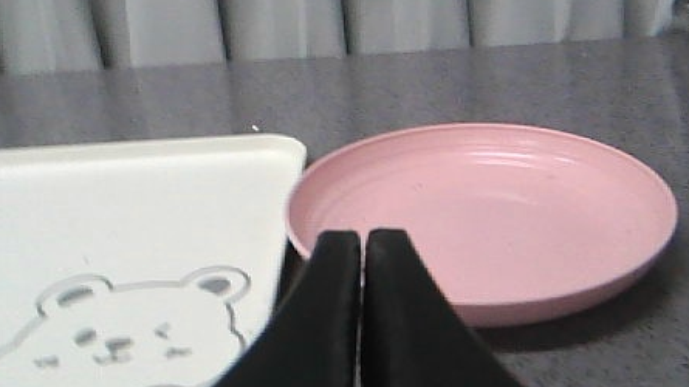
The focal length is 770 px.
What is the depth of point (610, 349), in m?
0.319
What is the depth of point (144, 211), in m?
0.461
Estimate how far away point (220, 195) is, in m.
0.472
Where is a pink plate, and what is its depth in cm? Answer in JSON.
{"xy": [531, 223], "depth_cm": 41.1}
